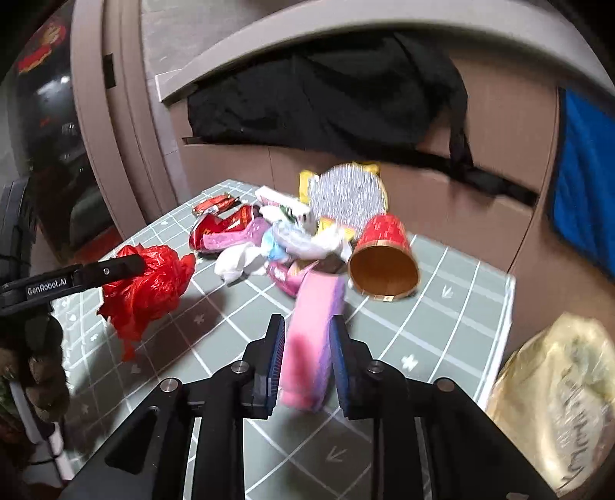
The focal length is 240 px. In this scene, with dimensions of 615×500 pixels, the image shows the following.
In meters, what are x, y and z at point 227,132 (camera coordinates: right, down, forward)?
(-0.166, -0.272, 0.429)

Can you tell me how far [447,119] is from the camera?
18.8 centimetres

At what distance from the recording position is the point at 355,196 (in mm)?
294

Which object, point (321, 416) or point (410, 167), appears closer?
point (321, 416)

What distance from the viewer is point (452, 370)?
6.41 inches

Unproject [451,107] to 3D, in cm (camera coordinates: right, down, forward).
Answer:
(14.5, -15.3, 16.6)

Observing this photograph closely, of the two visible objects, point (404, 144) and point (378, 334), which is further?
point (404, 144)

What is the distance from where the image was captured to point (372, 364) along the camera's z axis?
0.252ft

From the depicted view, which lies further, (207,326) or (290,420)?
(207,326)

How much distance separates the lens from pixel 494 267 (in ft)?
0.781

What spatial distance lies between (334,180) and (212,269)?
0.662 feet

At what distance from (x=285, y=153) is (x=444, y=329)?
1.193 feet

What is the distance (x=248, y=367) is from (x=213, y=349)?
154mm

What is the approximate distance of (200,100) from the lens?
0.442 m

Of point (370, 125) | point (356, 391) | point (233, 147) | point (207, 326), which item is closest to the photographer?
point (356, 391)

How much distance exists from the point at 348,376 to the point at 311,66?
0.349 meters

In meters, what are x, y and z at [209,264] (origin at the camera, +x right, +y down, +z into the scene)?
(-0.132, 0.005, 0.305)

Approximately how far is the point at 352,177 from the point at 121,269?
11.03 inches

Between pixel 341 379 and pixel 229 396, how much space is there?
0.039 meters

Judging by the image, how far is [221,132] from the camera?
442 millimetres

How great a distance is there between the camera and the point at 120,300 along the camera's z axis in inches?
5.82

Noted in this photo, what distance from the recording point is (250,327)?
224 millimetres

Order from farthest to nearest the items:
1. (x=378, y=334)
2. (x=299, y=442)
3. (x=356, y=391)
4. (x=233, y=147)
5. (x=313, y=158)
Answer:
(x=233, y=147)
(x=313, y=158)
(x=378, y=334)
(x=299, y=442)
(x=356, y=391)
